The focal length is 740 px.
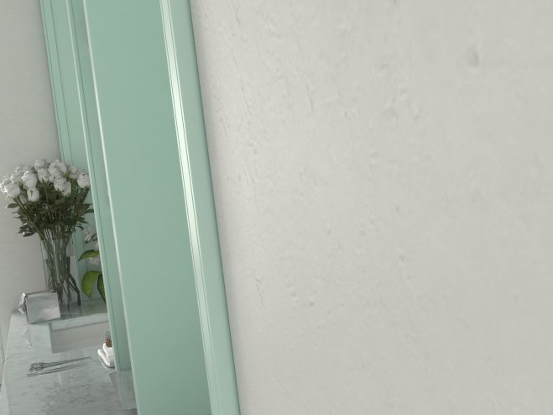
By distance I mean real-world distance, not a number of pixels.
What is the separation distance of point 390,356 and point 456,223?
0.11 metres

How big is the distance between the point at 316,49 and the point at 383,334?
174mm

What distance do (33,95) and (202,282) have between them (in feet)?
9.36

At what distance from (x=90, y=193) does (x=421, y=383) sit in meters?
3.17

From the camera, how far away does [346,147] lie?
427mm

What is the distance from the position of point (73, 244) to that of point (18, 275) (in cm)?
27

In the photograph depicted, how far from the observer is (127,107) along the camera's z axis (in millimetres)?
1538

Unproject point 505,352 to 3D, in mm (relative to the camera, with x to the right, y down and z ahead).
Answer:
(94, 59, 299)

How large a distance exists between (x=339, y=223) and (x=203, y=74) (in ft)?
1.09

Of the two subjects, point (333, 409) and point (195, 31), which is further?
point (195, 31)

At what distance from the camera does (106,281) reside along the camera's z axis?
197 centimetres

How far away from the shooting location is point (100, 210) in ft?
6.44

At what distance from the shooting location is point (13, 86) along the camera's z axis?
3355mm

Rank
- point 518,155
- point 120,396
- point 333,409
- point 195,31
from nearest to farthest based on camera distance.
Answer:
point 518,155 < point 333,409 < point 195,31 < point 120,396

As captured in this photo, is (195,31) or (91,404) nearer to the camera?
(195,31)

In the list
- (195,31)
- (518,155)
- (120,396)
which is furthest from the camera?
(120,396)

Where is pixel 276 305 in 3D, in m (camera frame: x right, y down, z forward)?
(0.00, 0.08, 0.60)

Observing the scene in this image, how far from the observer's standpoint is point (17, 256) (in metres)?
3.38

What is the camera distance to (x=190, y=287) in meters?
1.59

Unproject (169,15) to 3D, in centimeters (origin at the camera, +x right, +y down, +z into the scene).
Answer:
(-11, -19, 75)

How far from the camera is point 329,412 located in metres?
0.51

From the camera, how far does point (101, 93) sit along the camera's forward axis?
4.99ft

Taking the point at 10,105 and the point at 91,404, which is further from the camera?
the point at 10,105
